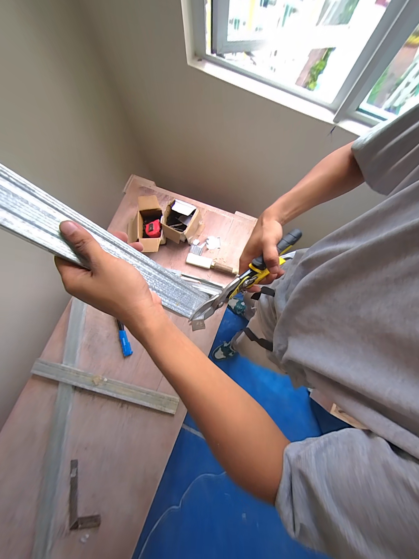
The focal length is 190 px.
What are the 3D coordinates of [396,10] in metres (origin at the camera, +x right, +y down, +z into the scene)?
(0.352, -0.507, 0.351)

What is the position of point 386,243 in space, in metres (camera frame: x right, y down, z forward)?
(0.220, -0.044, 0.232)

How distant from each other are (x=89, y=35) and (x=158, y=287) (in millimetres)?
1198

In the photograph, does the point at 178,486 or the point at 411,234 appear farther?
the point at 178,486

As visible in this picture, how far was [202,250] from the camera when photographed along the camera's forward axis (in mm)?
797

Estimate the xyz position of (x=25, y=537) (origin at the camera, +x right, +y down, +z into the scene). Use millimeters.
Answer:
(-614, 859, 622)

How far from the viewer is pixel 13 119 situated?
1116 millimetres

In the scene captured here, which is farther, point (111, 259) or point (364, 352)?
point (364, 352)

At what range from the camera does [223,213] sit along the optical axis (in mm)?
841

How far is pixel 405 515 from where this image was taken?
0.443ft

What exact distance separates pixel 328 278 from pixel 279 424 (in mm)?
1244

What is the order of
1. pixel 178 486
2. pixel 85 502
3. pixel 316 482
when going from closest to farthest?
1. pixel 316 482
2. pixel 85 502
3. pixel 178 486

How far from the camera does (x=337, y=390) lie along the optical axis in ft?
0.857

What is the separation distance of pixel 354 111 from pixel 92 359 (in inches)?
47.14

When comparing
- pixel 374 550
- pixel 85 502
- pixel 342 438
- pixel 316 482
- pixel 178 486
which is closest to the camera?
pixel 374 550

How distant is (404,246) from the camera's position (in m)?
0.216

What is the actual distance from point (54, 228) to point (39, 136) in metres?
1.718

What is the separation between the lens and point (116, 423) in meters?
0.693

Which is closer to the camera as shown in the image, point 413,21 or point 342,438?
point 342,438

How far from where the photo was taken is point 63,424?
0.686 metres

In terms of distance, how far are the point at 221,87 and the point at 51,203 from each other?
2.519 ft

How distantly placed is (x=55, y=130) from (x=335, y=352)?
1.954 meters

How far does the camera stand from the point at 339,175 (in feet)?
1.097
